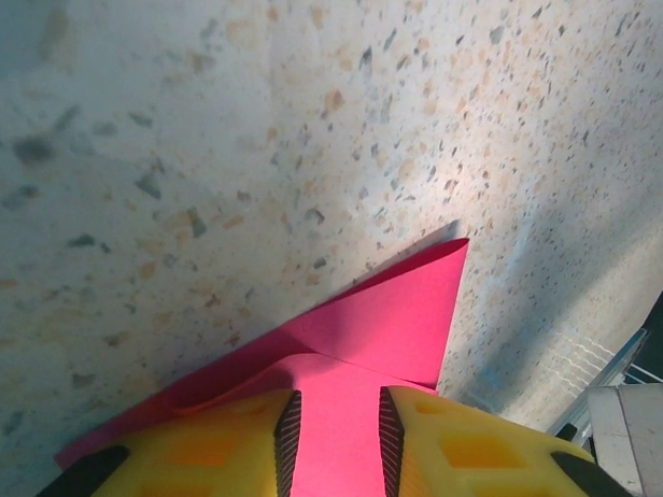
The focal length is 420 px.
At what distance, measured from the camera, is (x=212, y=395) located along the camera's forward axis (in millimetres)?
77

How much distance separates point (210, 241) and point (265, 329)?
0.02 meters

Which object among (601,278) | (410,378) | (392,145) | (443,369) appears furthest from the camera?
(601,278)

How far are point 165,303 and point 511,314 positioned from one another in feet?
0.47

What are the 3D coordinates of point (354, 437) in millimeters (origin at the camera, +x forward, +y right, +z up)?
(116, 6, -53)

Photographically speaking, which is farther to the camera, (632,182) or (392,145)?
(632,182)

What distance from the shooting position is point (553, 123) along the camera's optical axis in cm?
11.7

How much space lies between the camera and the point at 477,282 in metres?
0.13

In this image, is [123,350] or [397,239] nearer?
[123,350]

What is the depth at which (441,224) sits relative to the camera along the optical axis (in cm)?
10.2

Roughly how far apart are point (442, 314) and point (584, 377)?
1.140 ft

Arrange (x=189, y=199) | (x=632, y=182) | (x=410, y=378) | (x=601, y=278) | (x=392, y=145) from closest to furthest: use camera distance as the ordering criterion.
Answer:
(x=189, y=199), (x=392, y=145), (x=410, y=378), (x=632, y=182), (x=601, y=278)

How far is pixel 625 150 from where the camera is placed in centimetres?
16.9

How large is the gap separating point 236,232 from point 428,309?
6.4cm

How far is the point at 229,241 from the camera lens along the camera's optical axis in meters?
0.07

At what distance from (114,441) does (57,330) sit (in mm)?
22

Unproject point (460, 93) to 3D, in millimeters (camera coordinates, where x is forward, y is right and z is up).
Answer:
(85, 26, 32)

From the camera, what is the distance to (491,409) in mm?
213

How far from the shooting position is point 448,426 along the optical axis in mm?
69

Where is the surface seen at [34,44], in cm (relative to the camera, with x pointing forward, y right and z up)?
(4.0, -2.9, 2.0)

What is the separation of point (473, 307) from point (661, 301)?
56.2 centimetres

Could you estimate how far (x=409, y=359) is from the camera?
0.12 metres

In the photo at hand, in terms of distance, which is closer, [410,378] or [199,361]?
[199,361]
